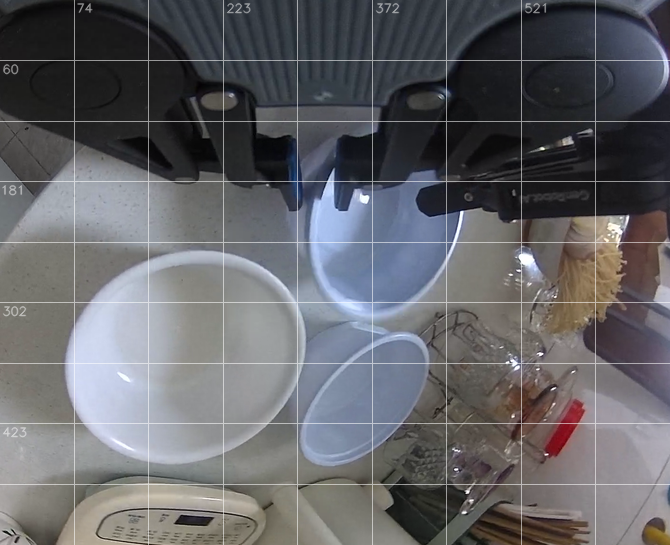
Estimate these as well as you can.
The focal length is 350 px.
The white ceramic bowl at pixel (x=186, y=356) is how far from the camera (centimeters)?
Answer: 19.2
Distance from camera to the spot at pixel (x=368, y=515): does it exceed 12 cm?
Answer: yes
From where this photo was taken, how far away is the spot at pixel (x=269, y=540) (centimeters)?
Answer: 25.3
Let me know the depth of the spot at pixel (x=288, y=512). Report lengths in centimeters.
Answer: 23.6
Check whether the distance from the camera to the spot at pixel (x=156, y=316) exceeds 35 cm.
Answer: no
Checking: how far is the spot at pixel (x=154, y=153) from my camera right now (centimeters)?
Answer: 7.5
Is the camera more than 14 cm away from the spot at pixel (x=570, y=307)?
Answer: yes
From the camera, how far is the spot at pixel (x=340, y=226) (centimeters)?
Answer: 19.2
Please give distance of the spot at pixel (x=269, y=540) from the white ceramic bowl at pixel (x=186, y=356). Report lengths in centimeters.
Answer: 21.2
